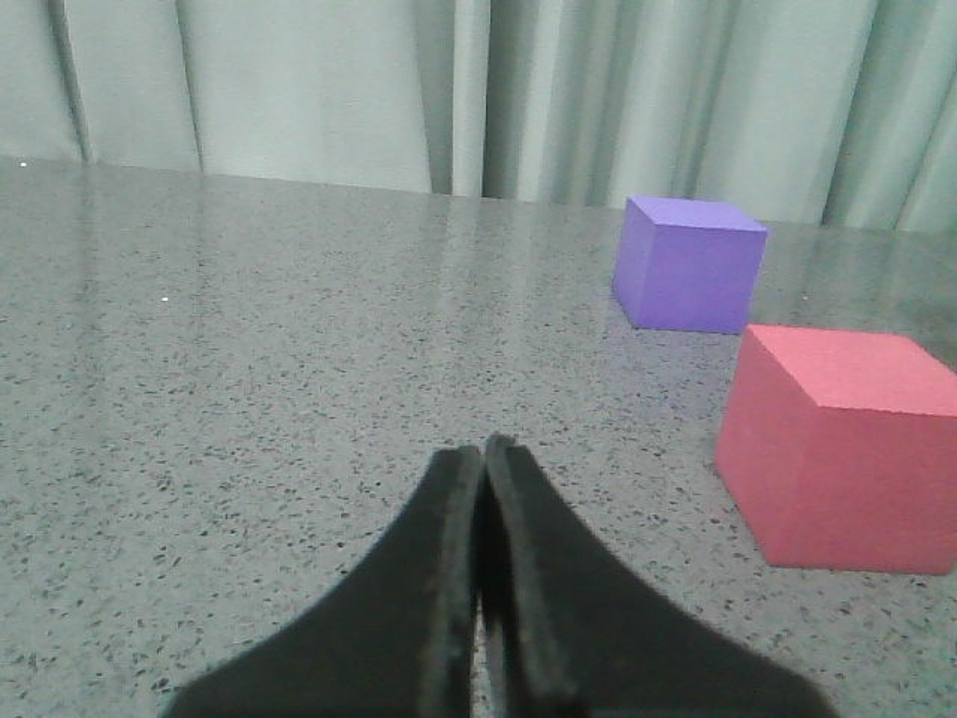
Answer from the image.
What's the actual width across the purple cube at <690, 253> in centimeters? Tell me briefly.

Close to 7.8 cm.

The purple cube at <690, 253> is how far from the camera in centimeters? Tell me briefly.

Close to 38.6 cm.

